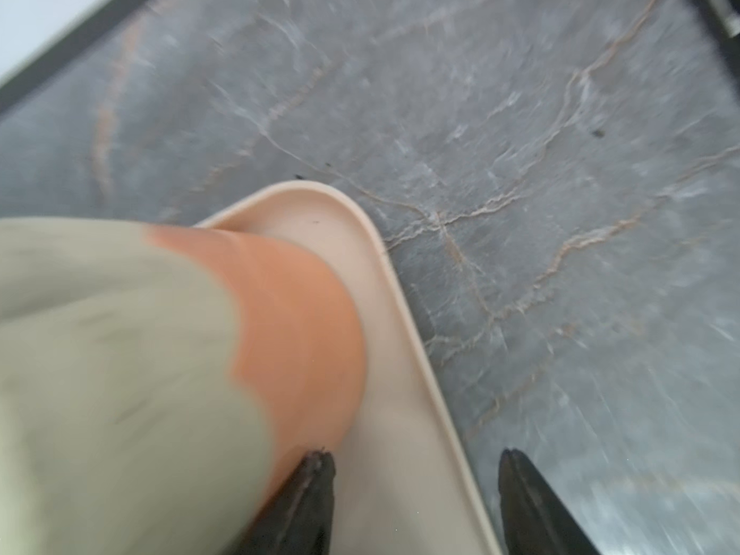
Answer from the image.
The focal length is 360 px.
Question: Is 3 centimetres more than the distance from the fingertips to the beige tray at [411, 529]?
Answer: nope

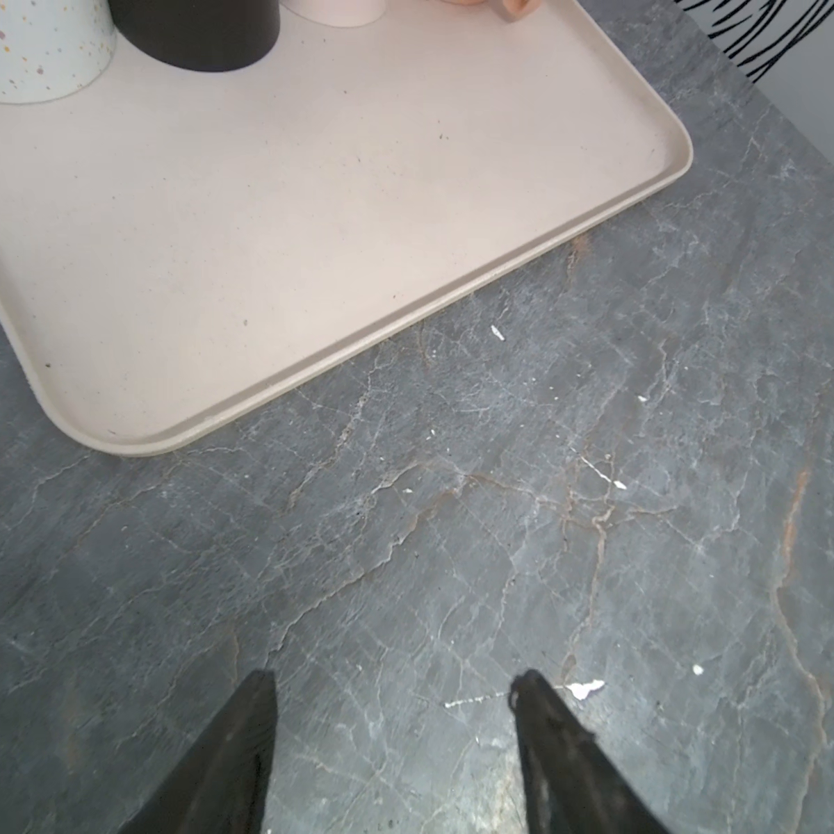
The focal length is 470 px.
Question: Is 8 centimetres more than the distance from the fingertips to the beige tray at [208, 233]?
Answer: nope

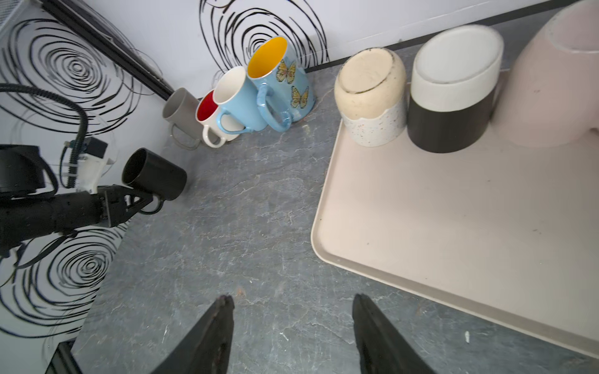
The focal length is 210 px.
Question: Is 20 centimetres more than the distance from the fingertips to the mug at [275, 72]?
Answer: nope

